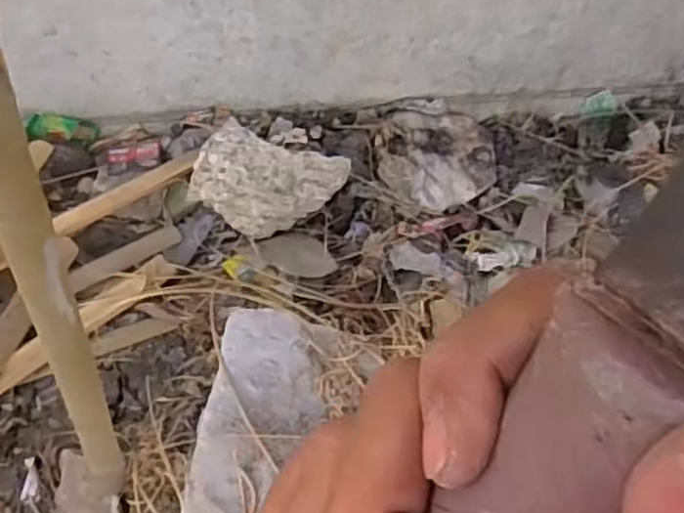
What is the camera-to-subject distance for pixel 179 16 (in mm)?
1064

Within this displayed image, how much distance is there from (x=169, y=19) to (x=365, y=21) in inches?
12.72

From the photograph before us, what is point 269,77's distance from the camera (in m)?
1.200

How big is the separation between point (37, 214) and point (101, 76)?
0.799 meters

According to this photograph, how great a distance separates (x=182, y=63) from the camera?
112.2 cm

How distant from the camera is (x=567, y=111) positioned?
1.386 meters

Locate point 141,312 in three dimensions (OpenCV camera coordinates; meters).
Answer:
(-0.280, 0.076, 0.969)

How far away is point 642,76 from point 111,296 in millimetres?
1035

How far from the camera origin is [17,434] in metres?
0.852

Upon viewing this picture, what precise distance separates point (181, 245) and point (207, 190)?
0.100 meters

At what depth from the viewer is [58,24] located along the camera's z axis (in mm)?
1035

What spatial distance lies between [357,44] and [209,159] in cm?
33.1

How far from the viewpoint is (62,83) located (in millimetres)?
1108

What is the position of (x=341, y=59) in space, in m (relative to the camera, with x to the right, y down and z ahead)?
(-0.008, -0.335, 1.216)

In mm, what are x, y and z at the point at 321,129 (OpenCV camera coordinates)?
(-42, -221, 1243)

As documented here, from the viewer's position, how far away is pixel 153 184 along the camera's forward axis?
3.563ft

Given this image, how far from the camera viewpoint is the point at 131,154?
115.4cm
